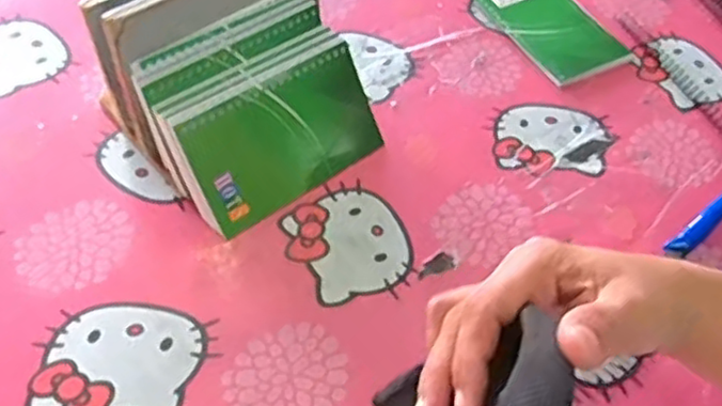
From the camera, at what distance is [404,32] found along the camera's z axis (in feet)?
1.902

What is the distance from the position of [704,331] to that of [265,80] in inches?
11.26

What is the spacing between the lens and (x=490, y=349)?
0.926ft

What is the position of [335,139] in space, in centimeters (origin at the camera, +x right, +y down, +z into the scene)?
(-1.7, -4.4, 48.2)

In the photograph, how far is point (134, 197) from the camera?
0.470 m

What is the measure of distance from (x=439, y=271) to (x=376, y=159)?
98 millimetres

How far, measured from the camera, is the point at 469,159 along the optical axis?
501 millimetres

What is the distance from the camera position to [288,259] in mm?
446

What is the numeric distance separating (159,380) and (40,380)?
6.2 cm

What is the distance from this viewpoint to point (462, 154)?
505 mm

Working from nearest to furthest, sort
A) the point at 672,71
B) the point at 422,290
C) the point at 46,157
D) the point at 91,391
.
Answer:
the point at 91,391, the point at 422,290, the point at 46,157, the point at 672,71

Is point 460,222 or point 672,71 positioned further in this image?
point 672,71

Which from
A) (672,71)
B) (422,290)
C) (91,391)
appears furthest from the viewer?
(672,71)

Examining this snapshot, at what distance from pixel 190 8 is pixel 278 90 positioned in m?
0.072

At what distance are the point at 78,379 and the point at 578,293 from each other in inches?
10.60

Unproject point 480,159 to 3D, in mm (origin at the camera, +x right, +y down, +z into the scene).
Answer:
(85, -31, 500)

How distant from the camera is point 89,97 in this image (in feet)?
1.705

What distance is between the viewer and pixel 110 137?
499 mm

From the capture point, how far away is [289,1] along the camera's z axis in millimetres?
468

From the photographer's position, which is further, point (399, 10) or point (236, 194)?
point (399, 10)

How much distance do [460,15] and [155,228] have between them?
311 millimetres

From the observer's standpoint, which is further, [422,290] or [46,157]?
[46,157]

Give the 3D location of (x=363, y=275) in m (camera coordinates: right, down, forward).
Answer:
(0.002, 0.044, 0.442)
